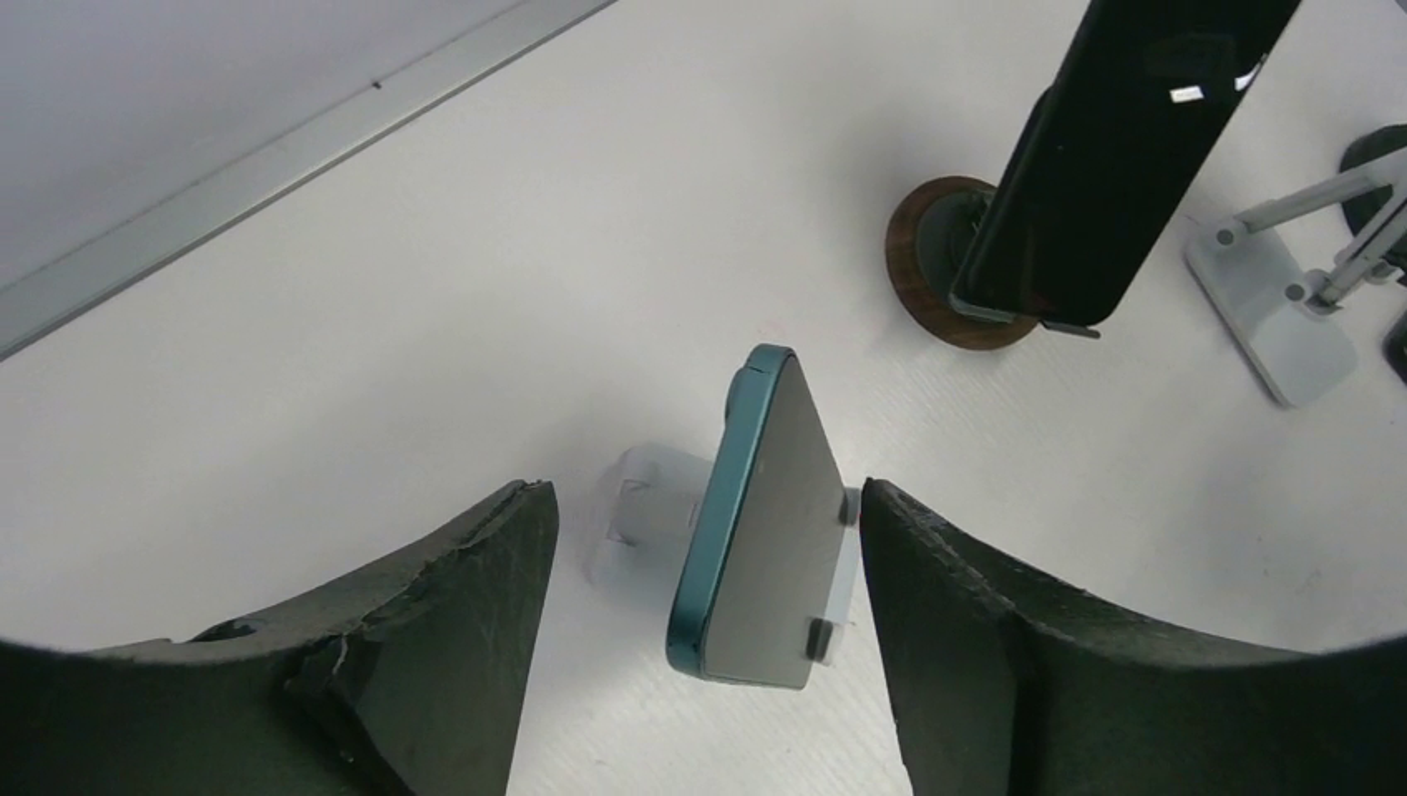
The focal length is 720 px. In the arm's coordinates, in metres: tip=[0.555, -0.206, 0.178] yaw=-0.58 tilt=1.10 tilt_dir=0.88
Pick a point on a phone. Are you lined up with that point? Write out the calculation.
Phone: pixel (769, 526)
Where the gripper would land if lowered vertically: (704, 493)
Offset right in the picture ≈ 0.016 m
Offset up in the picture ≈ -0.006 m
Picture right, in the arm's axes = (cos(yaw), sin(yaw)) = (cos(-0.58), sin(-0.58)) = (0.836, -0.548)
Picture up, in the arm's axes = (-sin(yaw), cos(yaw)) = (0.548, 0.836)
Move = offset right × picture right + offset up × picture up = 0.016 × (0.836, -0.548) + (-0.006) × (0.548, 0.836) = (0.010, -0.014) m
New position = tip + move = (0.555, -0.206) + (0.010, -0.014) = (0.565, -0.220) m
Distance to move = √(0.010² + (-0.014)²) = 0.017 m
Lined up (within 0.02 m)? 0.017 < 0.02, so yes
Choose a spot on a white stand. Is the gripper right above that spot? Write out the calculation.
White stand: pixel (657, 481)
Where the gripper would land if lowered vertically: (704, 493)
Offset right in the picture ≈ 0.011 m (as if seen from straight overhead; perspective puts the point's pixel left of the landing spot)
Offset up in the picture ≈ 0.019 m
Picture right, in the arm's axes = (cos(yaw), sin(yaw)) = (cos(-0.58), sin(-0.58)) = (0.836, -0.548)
Picture up, in the arm's axes = (-sin(yaw), cos(yaw)) = (0.548, 0.836)
Move = offset right × picture right + offset up × picture up = 0.011 × (0.836, -0.548) + 0.019 × (0.548, 0.836) = (0.020, 0.010) m
New position = tip + move = (0.555, -0.206) + (0.020, 0.010) = (0.575, -0.196) m
Distance to move = √(0.020² + 0.010²) = 0.022 m
Lined up (within 0.02 m)? 0.022 ≥ 0.02, so no
